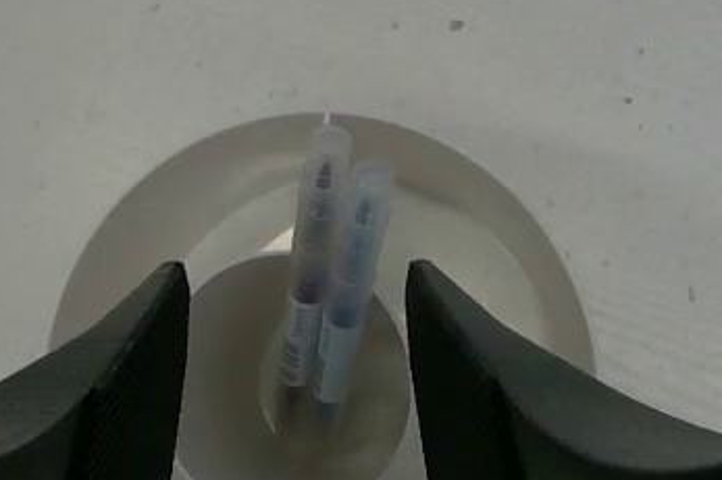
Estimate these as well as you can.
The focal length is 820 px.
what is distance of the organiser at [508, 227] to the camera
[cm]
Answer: 21.3 centimeters
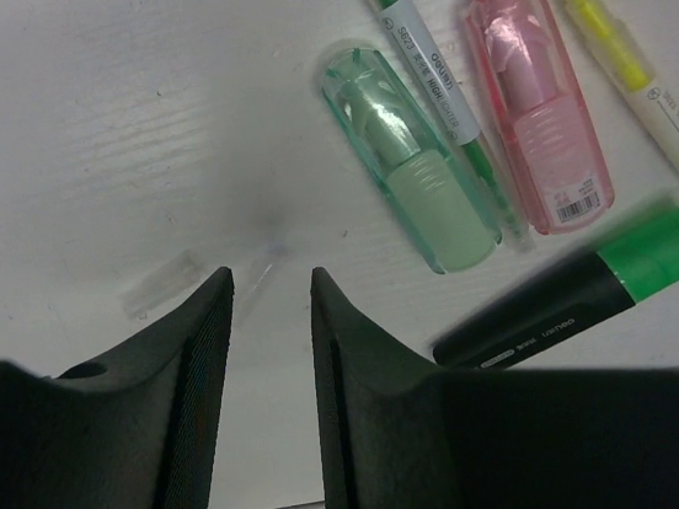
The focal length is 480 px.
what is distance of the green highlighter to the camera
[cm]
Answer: 17.3 centimeters
